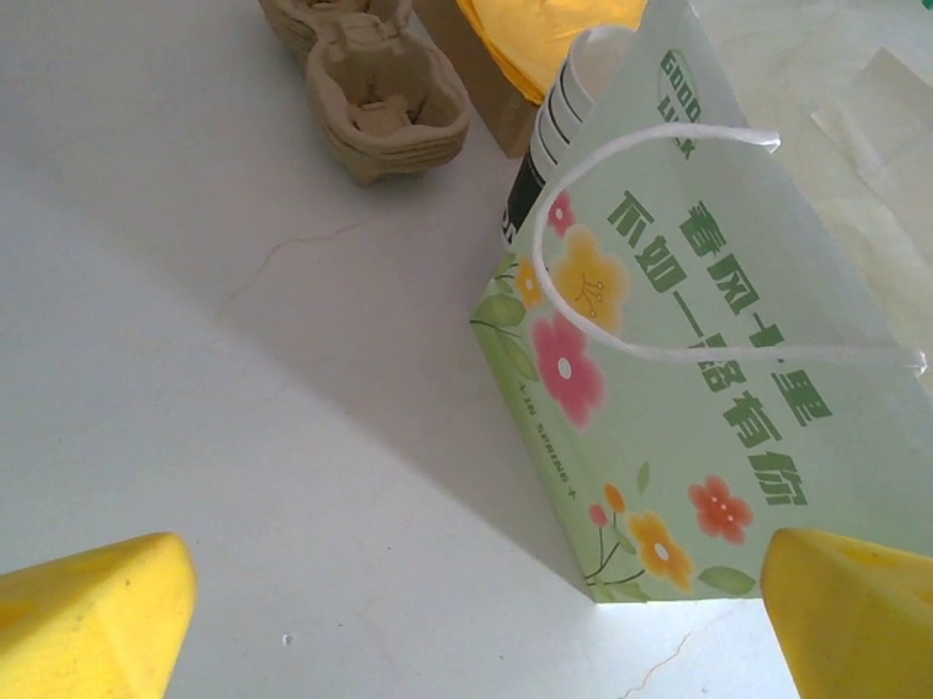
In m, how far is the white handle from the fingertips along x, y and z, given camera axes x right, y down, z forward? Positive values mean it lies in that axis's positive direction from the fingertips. (0.112, -0.033, 0.069)
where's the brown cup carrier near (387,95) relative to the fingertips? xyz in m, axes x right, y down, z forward (-0.063, -0.229, 0.344)
